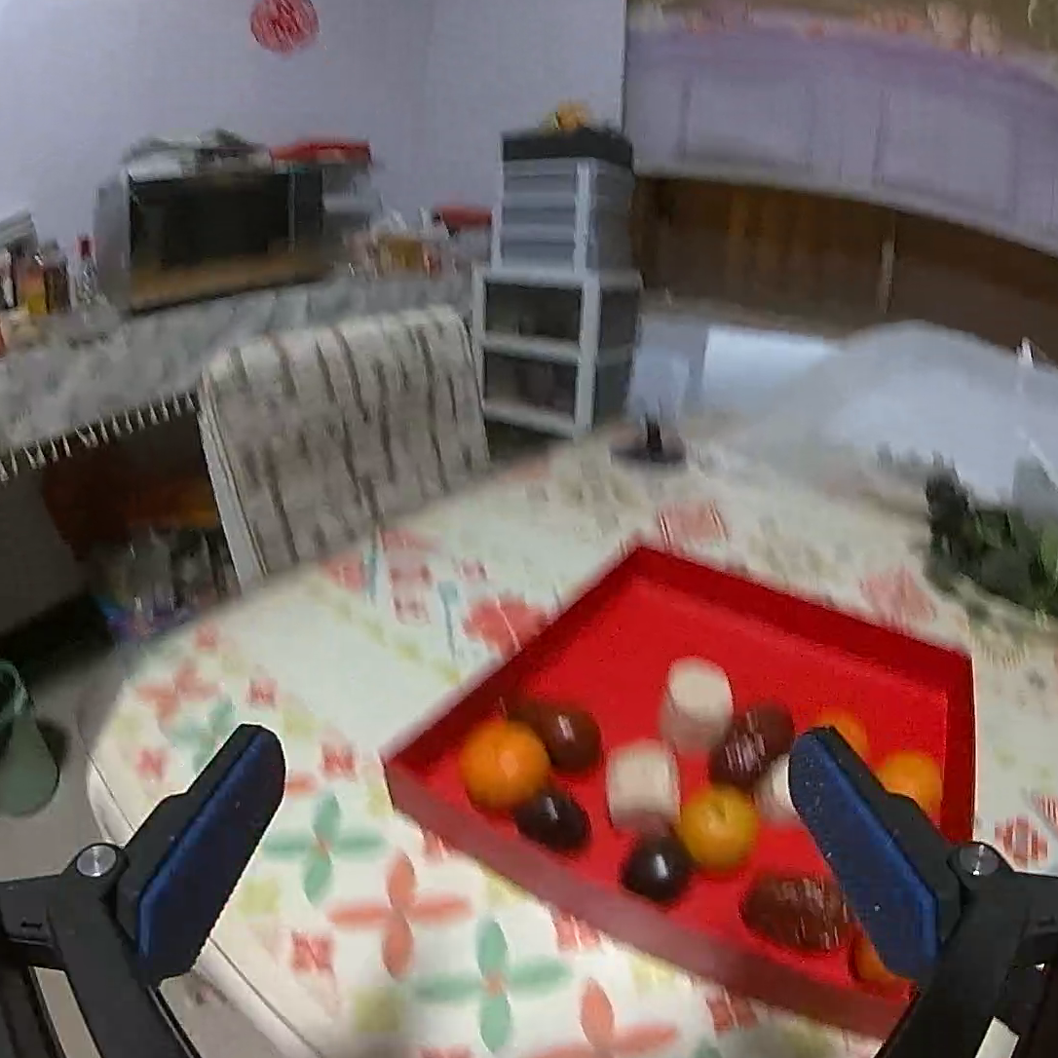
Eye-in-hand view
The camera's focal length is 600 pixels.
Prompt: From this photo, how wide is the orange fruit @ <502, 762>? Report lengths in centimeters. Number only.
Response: 3.6

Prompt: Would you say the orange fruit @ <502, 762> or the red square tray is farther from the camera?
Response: red square tray

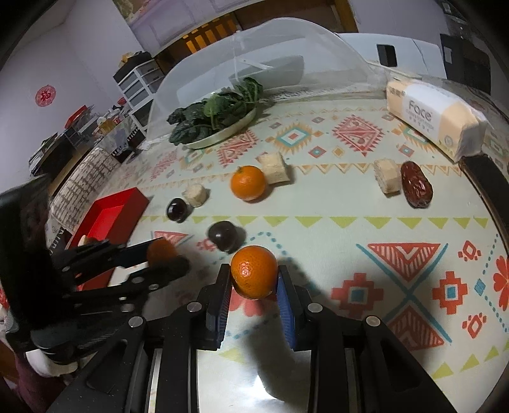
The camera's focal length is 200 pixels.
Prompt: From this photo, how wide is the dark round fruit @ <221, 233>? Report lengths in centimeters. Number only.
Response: 2.7

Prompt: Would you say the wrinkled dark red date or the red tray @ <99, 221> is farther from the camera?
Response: red tray

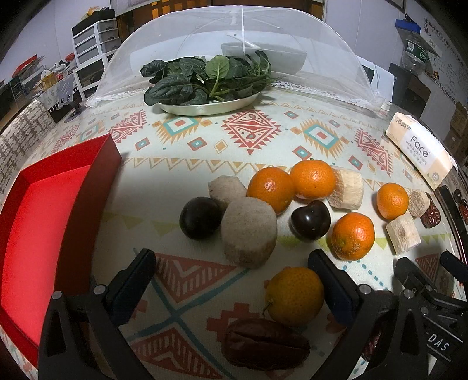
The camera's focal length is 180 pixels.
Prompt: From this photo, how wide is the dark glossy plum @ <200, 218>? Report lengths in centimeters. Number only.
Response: 2.8

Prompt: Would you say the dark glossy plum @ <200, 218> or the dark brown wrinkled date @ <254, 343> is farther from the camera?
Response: dark glossy plum

